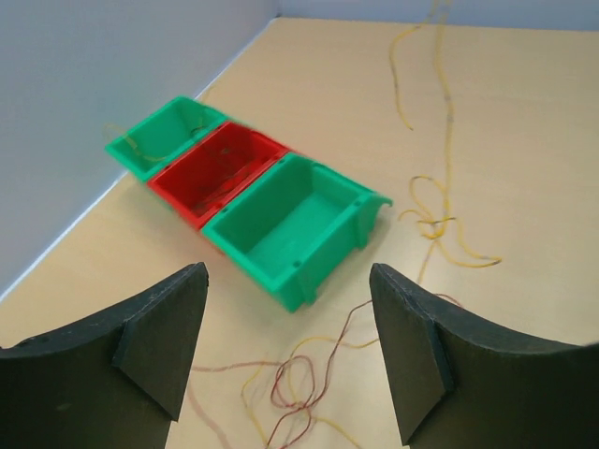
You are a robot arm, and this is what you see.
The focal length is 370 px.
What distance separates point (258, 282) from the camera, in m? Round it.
It's about 0.34 meters away.

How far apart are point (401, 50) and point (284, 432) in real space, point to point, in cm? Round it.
About 63 centimeters apart.

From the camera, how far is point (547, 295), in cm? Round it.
35 centimeters, roughly.

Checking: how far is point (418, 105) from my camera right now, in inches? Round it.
Close to 22 inches.

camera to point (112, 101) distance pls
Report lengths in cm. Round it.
That's 55 centimeters.

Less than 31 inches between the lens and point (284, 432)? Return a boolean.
true

